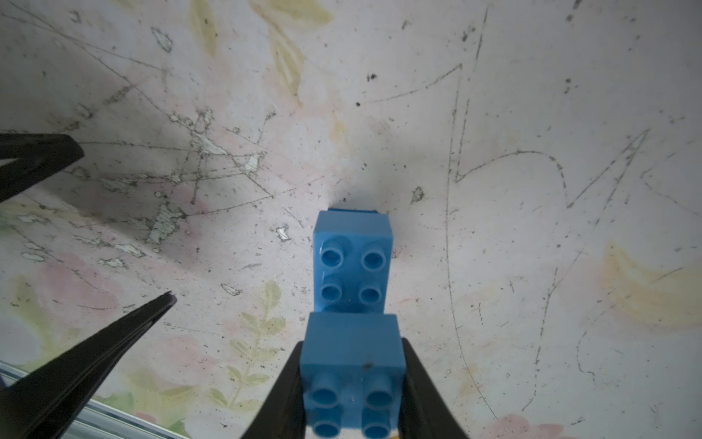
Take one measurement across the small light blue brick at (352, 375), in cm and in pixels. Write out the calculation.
True size: about 3.1 cm
Edge pixels: (300, 374), (404, 376)
Size in pixels = sqrt((404 - 300)^2 + (376 - 374)^2) = 104 px
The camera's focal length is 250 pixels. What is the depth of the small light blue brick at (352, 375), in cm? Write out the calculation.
Depth = focal length * true size / size in pixels = 250 * 3.1 / 104 = 7.5 cm
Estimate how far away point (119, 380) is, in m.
0.23
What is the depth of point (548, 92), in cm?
12.5
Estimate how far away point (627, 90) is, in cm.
12.4
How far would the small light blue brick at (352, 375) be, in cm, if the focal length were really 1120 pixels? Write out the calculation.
Depth = focal length * true size / size in pixels = 1120 * 3.1 / 104 = 33.4 cm
